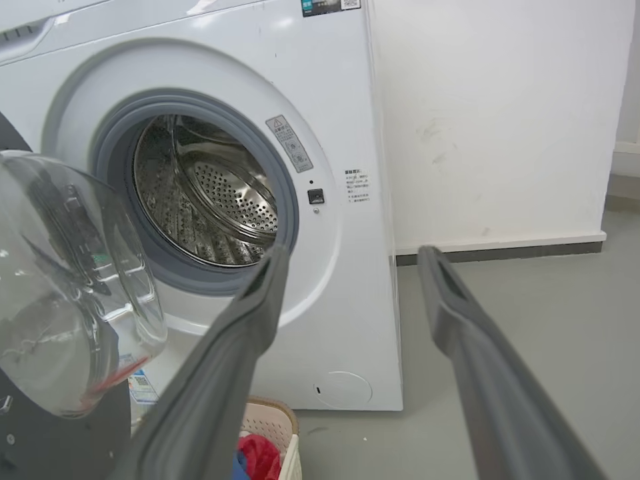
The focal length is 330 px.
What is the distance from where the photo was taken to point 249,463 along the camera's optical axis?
0.528 m

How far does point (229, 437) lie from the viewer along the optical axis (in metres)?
0.071

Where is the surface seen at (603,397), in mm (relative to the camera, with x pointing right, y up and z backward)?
(560, -315, -596)

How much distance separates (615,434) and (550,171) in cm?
70.0

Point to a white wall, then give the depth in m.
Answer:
(497, 119), 0.894 m

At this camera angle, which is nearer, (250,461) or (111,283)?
(111,283)

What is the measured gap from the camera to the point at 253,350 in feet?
0.278

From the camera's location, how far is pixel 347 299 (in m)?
0.533

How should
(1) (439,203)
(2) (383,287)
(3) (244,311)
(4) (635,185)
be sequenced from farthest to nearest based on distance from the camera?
(4) (635,185)
(1) (439,203)
(2) (383,287)
(3) (244,311)

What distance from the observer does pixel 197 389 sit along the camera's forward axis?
2.69 inches

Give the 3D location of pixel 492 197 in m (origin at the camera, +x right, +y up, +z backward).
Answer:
(0.538, 0.136, -0.992)

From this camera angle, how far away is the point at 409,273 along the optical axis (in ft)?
3.614

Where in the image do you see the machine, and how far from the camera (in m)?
(337, 100), 0.398 m

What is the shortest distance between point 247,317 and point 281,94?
39.0 centimetres

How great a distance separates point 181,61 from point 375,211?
0.316 m

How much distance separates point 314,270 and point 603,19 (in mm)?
968

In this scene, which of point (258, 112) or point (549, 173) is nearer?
point (258, 112)

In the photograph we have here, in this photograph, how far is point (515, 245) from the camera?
1.034 m

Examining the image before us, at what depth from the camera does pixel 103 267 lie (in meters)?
0.381
